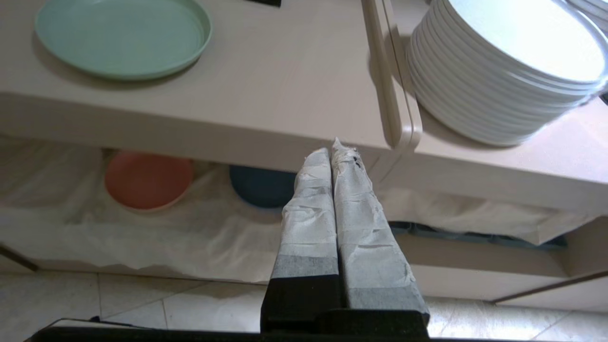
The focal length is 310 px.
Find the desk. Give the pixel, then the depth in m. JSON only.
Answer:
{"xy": [266, 109], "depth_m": 0.375}

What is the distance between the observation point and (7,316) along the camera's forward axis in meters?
0.93

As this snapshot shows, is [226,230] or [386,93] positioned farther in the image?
[226,230]

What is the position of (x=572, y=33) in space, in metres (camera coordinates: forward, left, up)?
(0.384, -0.340, 0.179)

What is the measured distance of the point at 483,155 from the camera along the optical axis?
41.6 cm

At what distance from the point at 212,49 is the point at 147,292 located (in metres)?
0.94

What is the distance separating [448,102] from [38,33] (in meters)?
0.49

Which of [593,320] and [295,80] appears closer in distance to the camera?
[295,80]

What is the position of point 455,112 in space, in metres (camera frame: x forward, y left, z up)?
(0.394, -0.195, 0.080)

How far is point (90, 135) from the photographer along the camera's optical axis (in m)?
0.38

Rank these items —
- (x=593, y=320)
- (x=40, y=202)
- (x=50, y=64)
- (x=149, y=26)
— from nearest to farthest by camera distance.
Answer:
(x=50, y=64) < (x=149, y=26) < (x=40, y=202) < (x=593, y=320)

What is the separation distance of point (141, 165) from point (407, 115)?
0.64m

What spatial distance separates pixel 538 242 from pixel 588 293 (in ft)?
1.15

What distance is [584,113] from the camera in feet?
1.72

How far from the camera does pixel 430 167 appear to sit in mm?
414

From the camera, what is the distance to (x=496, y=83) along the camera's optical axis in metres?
0.34

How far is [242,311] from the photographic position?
1.05m

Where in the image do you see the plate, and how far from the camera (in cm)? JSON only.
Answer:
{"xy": [121, 36], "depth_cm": 38.6}

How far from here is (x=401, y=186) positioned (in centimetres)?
46.3
